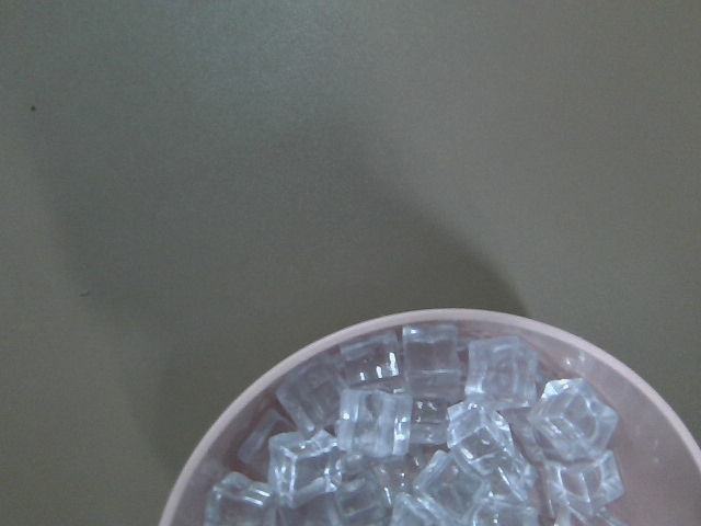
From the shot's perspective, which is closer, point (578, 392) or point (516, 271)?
point (578, 392)

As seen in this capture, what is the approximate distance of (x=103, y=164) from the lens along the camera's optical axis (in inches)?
10.02

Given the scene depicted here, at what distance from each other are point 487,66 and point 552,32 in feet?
0.126

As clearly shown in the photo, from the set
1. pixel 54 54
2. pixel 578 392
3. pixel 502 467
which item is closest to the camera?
pixel 578 392

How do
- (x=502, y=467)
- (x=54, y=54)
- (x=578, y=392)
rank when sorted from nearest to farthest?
1. (x=578, y=392)
2. (x=502, y=467)
3. (x=54, y=54)

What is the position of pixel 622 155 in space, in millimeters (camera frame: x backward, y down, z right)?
(-267, -56, 143)

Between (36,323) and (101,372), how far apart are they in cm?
4.0

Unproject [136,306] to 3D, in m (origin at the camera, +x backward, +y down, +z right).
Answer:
(-0.258, 0.023, -0.110)

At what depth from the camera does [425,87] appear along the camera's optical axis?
0.855 ft

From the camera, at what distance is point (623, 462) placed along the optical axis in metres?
0.197

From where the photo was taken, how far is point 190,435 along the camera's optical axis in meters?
0.262

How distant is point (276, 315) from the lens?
0.261 m

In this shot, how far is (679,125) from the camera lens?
0.268 m

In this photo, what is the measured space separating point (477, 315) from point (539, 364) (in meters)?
0.043

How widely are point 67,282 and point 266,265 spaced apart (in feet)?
0.330

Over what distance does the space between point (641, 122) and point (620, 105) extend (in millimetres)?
14

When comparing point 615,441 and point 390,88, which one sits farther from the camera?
point 390,88

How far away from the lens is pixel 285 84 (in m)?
0.257

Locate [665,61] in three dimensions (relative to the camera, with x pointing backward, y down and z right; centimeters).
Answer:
(-26.6, -10.5, 16.5)

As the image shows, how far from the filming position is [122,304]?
25.8cm

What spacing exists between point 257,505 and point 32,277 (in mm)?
161

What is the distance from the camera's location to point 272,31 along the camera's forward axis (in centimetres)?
25.6

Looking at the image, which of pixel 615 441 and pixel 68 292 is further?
pixel 68 292
